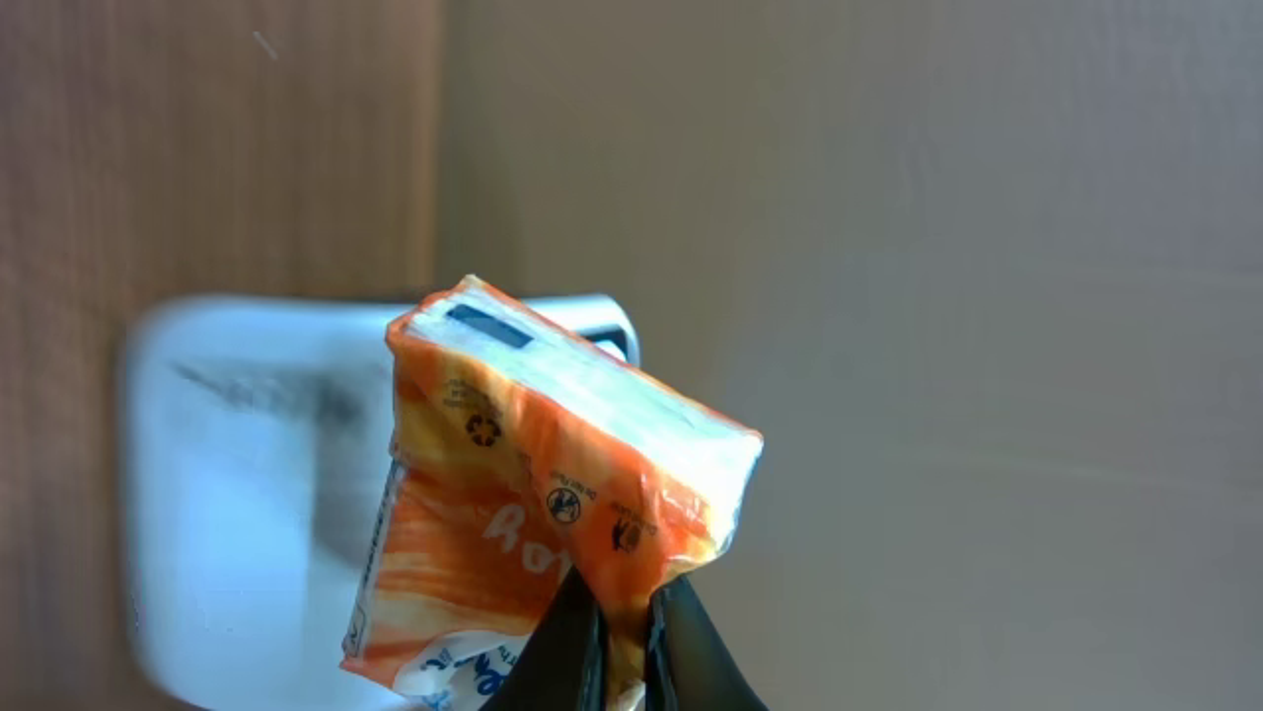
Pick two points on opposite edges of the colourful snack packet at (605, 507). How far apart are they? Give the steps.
Actual size: about 4.8 cm
Endpoints: (391, 478), (735, 526)
Size in the image = sqrt((735 - 391)^2 + (526 - 478)^2) = 347 px
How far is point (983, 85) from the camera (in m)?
0.246
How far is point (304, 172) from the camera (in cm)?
17.7
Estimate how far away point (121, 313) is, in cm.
12.4
